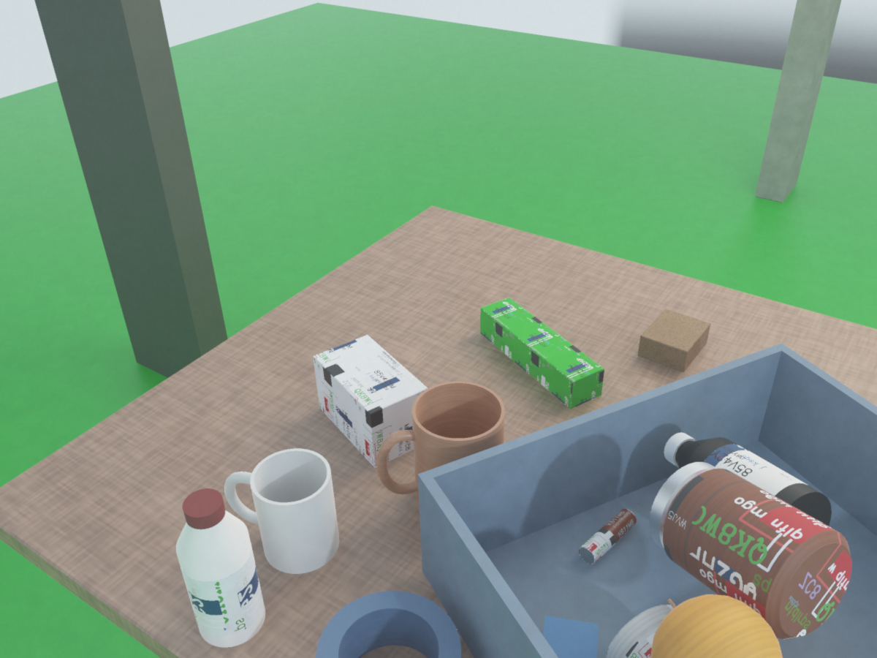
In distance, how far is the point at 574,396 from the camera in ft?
2.98

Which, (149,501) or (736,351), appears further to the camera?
(736,351)

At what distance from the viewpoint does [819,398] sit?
771mm

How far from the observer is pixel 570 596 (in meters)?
0.70

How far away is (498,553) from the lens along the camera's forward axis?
745 mm

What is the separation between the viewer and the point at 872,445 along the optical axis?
2.392 feet

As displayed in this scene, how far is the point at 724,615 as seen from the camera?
503 mm

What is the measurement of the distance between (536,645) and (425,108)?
3.87 metres

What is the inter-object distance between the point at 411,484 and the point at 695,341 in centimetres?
40.5

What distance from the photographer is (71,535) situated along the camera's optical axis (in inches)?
30.58

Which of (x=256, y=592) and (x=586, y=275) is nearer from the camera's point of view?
(x=256, y=592)

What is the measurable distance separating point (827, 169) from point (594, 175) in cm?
98.5

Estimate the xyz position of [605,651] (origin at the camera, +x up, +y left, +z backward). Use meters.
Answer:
(-0.262, -0.135, -0.659)

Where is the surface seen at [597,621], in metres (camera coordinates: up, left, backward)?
(-0.246, -0.133, -0.683)

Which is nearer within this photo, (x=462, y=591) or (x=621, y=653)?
(x=621, y=653)

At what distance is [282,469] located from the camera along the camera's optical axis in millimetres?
748

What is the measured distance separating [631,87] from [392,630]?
13.699 ft
